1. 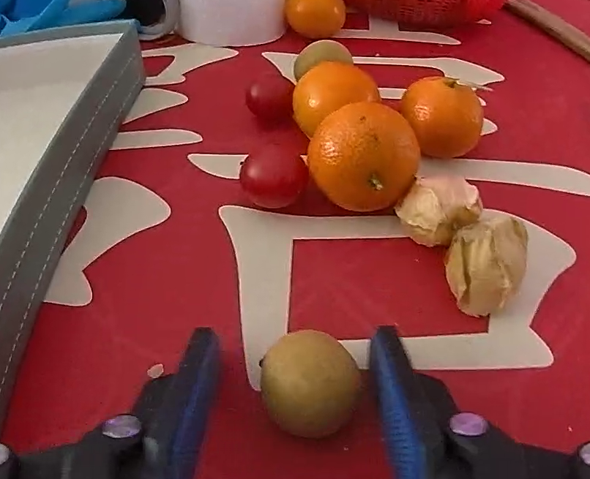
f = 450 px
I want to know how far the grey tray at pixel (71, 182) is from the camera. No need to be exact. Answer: 15 centimeters
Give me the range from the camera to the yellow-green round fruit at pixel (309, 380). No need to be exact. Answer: 10 centimeters
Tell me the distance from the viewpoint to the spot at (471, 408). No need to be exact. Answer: 12 centimeters
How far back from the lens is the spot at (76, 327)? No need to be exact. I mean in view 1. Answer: 13 centimeters
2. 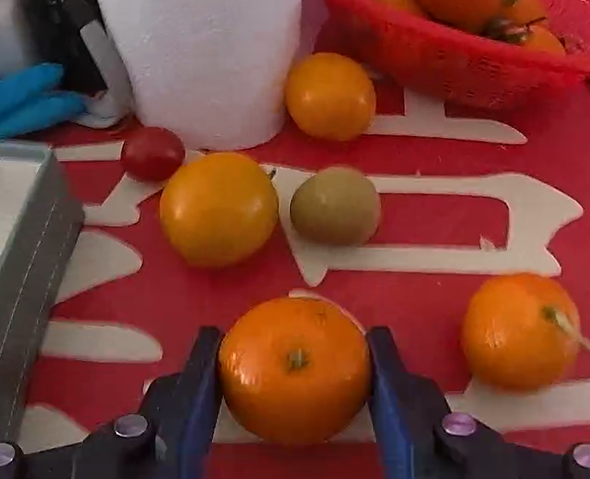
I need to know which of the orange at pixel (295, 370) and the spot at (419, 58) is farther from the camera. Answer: The spot at (419, 58)
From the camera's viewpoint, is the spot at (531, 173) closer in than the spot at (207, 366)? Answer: No
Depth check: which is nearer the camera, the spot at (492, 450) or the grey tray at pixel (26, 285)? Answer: The spot at (492, 450)
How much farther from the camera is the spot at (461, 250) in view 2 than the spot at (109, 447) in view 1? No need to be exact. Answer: 8 centimeters
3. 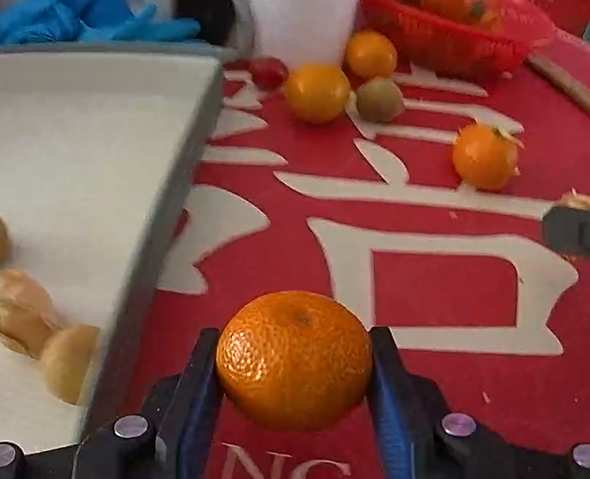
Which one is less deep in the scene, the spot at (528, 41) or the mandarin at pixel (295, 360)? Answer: The mandarin at pixel (295, 360)
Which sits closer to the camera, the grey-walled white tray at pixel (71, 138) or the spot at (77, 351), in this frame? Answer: The spot at (77, 351)
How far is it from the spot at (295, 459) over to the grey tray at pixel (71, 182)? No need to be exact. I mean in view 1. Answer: 12 centimeters
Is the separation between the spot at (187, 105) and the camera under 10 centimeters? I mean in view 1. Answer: No
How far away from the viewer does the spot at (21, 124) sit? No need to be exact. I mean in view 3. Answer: 23 centimeters
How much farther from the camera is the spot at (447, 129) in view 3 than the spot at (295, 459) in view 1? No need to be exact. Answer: 15 centimeters
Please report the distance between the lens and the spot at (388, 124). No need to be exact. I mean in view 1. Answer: 14 centimeters
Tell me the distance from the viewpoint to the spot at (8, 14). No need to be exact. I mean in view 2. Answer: 15 centimeters
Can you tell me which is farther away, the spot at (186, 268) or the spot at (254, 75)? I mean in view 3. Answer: The spot at (254, 75)
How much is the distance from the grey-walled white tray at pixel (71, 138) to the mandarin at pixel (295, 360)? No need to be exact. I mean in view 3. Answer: 20 centimeters
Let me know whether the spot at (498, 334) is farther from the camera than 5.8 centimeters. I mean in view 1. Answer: Yes
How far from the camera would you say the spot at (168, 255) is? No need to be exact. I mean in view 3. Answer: 19 centimeters
